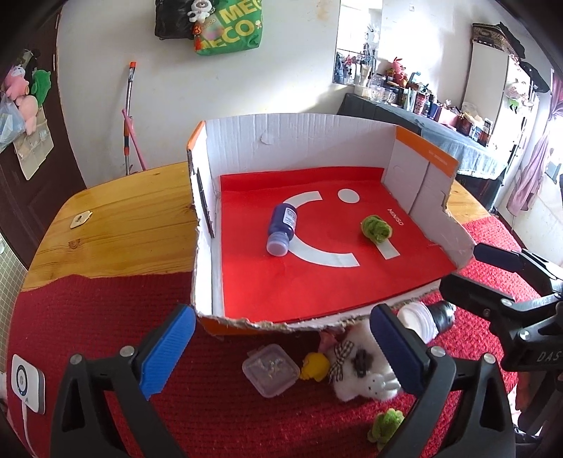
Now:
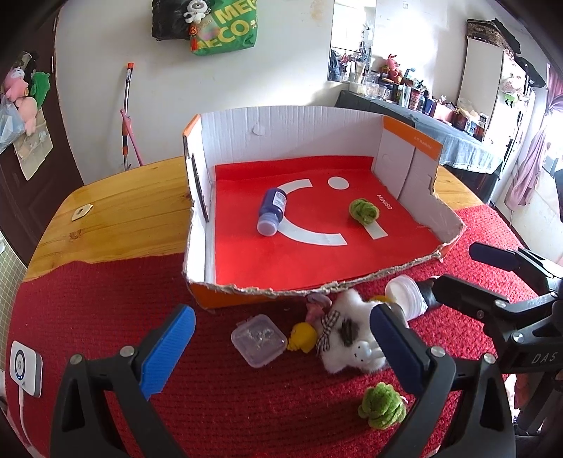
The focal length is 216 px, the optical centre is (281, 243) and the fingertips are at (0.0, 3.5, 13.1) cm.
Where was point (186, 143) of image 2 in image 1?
[191, 158]
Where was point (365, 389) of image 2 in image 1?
[375, 414]
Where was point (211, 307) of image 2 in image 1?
[220, 334]
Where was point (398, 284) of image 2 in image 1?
[411, 311]
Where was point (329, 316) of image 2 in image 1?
[343, 347]
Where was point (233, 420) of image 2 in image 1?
[244, 446]
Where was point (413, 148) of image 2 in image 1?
[427, 163]
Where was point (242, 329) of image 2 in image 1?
[253, 359]
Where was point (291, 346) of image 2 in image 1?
[304, 376]
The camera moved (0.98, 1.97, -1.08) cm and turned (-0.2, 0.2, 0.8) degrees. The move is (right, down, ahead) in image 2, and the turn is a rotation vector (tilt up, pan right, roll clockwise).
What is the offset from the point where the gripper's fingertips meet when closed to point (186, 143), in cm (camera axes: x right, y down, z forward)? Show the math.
In image 1: (191, 158)
Lens distortion: too large to triangulate
Depth ≈ 15.4 cm
Right of the camera ≈ -7.9 cm
Down from the camera ≈ -8.3 cm
From the fingertips = (right, down, depth) − fingertips = (-7.9, -8.3, 15.4) − (0.0, 3.5, 13.1) = (-7.9, -11.8, 2.3) cm
Between the fingers? no
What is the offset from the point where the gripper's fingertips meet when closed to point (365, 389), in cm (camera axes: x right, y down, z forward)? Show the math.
In image 1: (375, 414)
Lens distortion: too large to triangulate
Depth ≈ 12.7 cm
Right of the camera ≈ 6.3 cm
Down from the camera ≈ 11.1 cm
From the fingertips = (right, down, depth) − fingertips = (6.3, 11.1, 12.7) − (0.0, 3.5, 13.1) = (6.3, 7.6, -0.4) cm
Between the fingers? no
